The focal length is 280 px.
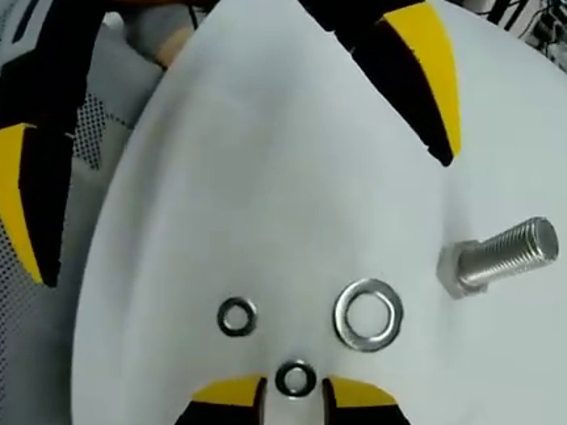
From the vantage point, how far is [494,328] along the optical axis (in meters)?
0.115

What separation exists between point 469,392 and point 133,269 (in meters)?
0.197

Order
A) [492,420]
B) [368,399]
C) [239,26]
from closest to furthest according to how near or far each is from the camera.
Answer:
[368,399] → [492,420] → [239,26]

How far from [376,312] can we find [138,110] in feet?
0.673

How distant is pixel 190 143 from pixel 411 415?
7.66 inches

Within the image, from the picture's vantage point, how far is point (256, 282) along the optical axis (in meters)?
0.128

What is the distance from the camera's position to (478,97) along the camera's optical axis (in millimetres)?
182

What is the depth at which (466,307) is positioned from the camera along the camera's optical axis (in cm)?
12.1

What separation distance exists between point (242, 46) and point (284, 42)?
0.033 meters

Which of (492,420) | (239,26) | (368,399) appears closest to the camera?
(368,399)

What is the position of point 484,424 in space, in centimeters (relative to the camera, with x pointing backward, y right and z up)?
(-9.3, 12.0, -11.6)

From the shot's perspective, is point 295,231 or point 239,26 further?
point 239,26

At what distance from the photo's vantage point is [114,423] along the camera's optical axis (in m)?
0.098

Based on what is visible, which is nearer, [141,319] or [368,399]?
[368,399]

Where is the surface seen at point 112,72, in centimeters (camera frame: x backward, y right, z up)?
(-15.8, -12.2, 10.8)

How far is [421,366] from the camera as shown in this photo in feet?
0.363

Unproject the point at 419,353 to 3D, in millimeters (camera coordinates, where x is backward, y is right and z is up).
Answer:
(-113, 68, -67)

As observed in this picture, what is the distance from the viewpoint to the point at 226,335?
119 millimetres

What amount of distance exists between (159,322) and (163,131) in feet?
0.382

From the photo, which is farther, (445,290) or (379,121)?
(379,121)

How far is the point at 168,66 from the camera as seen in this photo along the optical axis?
7.70 inches

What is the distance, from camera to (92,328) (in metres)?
0.119

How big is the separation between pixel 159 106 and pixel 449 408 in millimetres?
259
